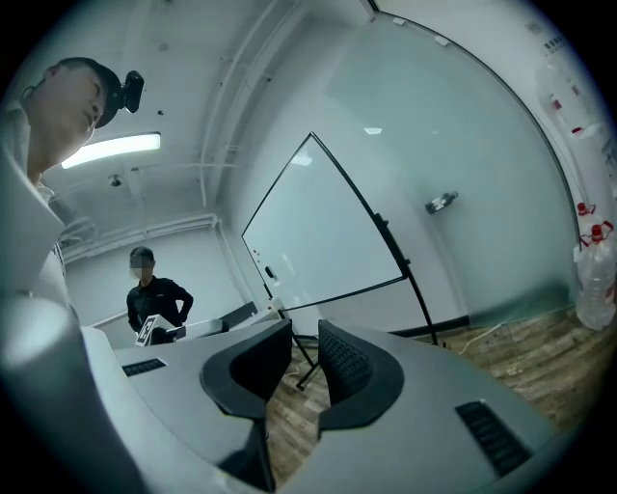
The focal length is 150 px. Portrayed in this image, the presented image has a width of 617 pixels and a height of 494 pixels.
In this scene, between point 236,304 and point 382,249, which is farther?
point 236,304

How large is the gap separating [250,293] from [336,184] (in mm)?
2579

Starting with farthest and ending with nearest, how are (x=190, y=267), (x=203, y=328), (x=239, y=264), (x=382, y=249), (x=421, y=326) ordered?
(x=239, y=264), (x=190, y=267), (x=421, y=326), (x=382, y=249), (x=203, y=328)

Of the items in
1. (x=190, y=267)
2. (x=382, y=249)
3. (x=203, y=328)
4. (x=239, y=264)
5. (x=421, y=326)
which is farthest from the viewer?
(x=239, y=264)

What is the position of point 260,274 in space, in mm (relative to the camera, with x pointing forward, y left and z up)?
(1395, 451, -271)

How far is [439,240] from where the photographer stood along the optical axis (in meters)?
0.770

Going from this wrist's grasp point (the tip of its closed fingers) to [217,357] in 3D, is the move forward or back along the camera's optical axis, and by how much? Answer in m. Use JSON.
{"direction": "back", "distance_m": 0.052}

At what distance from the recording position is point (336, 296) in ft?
2.788

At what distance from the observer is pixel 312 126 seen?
3.826ft

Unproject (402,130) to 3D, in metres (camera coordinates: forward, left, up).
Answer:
(0.696, -0.631, 0.765)

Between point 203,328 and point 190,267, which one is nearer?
point 203,328

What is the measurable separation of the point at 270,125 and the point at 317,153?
4.720ft

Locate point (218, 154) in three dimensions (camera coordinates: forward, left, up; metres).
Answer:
(1.870, 1.393, 1.467)

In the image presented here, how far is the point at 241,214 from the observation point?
7.972ft

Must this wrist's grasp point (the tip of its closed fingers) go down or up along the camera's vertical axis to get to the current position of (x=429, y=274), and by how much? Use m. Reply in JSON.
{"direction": "down", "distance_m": 0.146}

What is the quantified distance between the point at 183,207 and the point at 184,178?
0.579m

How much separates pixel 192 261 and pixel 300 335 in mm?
2305

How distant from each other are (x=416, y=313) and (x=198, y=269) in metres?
3.135

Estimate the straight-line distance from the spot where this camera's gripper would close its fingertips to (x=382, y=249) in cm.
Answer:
62.1

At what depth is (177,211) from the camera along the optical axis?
2216 mm

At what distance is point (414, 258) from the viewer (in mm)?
924

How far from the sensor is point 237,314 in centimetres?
221.4

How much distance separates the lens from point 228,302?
2332 mm

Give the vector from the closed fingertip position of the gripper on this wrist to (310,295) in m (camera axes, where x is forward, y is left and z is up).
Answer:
(0.896, -0.040, -0.292)

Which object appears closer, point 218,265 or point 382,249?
point 382,249

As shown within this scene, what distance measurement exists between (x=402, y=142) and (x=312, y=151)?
2.045 feet

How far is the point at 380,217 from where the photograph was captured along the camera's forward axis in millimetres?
586
